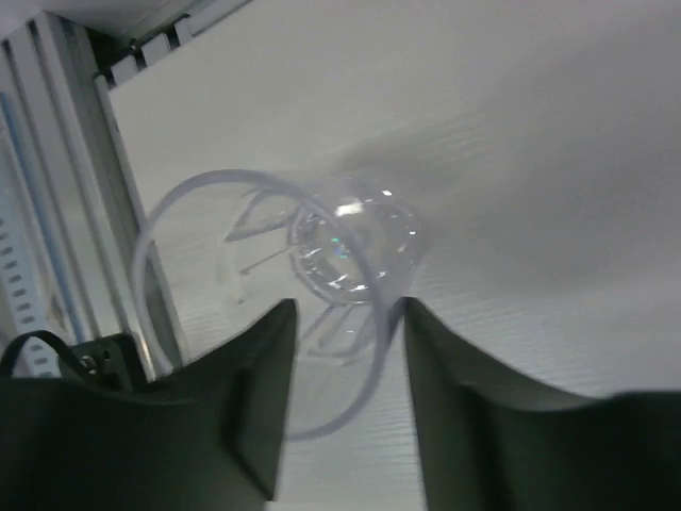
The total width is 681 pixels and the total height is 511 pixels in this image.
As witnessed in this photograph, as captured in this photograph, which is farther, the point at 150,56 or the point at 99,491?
the point at 150,56

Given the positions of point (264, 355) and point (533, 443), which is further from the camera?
point (264, 355)

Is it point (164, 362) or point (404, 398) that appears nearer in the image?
point (404, 398)

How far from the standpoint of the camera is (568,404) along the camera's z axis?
1.59 inches

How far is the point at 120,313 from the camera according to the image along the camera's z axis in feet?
0.902

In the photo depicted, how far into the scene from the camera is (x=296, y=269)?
0.729ft

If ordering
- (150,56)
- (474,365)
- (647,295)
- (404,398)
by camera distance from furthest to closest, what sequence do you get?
1. (150,56)
2. (404,398)
3. (647,295)
4. (474,365)

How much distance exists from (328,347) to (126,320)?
146mm

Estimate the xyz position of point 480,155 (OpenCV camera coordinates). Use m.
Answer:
(0.056, -0.042, 0.174)

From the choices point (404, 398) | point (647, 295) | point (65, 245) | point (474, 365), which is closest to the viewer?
point (474, 365)

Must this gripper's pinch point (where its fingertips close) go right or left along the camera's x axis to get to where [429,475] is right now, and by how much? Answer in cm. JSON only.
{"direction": "right", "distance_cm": 1.9}

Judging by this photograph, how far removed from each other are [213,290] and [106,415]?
0.691 feet

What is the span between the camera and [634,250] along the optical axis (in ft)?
0.513

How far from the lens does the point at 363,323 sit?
0.213 metres

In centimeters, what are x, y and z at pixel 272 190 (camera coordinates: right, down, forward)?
(-3.8, -3.5, 21.9)

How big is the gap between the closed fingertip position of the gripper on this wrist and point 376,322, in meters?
0.063

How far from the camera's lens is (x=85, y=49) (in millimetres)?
275

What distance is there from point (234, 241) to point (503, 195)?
0.145 m

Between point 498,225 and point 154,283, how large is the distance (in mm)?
208

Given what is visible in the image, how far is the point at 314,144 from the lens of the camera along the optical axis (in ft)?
0.668

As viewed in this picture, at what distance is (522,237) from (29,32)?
330 millimetres

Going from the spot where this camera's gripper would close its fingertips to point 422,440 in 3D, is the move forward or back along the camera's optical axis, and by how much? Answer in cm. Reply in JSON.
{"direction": "back", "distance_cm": 4.0}

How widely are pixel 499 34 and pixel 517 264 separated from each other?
9.3cm

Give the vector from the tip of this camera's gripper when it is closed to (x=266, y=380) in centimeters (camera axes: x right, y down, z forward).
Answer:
(-2.0, 1.1, -4.7)

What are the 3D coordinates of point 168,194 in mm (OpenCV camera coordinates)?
(-104, -36, 244)

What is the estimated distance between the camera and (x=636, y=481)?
32 mm

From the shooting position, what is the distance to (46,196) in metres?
0.287
